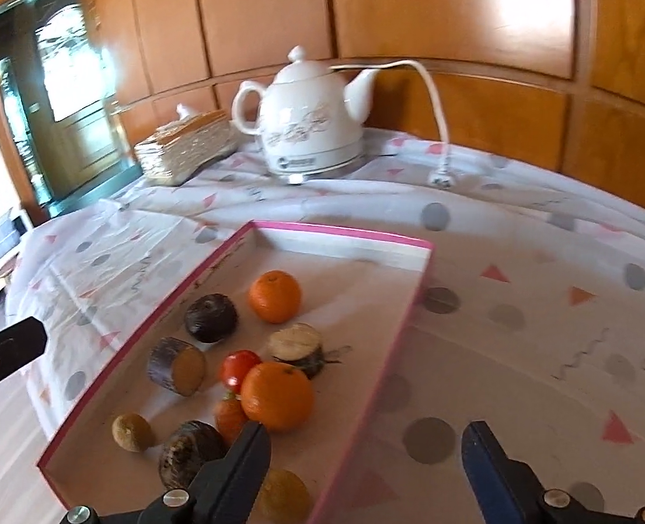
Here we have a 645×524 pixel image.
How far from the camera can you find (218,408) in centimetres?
19.5

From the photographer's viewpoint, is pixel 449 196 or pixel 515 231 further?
pixel 449 196

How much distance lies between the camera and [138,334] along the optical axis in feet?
0.84

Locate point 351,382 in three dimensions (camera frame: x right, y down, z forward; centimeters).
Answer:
(1.8, 7.7, 22.1)

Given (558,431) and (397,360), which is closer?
(558,431)

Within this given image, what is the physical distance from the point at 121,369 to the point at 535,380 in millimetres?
307

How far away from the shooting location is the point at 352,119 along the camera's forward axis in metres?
0.49

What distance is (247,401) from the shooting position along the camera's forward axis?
186mm

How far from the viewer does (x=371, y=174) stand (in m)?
0.50

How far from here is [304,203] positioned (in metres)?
0.41

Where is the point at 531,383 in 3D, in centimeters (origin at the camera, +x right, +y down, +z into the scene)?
(14.0, 7.8, 20.1)

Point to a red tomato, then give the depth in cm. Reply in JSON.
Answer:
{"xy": [240, 367], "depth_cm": 21.6}

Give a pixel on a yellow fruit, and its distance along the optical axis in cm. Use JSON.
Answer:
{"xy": [284, 498], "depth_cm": 14.5}

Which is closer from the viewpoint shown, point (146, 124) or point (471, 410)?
point (471, 410)

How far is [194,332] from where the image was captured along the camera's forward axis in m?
0.26

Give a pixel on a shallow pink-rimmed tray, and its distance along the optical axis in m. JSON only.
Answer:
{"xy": [338, 241], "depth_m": 0.329}

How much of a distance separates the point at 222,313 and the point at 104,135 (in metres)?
4.43

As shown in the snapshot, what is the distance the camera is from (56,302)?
389mm

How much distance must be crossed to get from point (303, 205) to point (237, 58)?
20.62 inches

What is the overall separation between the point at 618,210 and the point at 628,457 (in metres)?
0.34
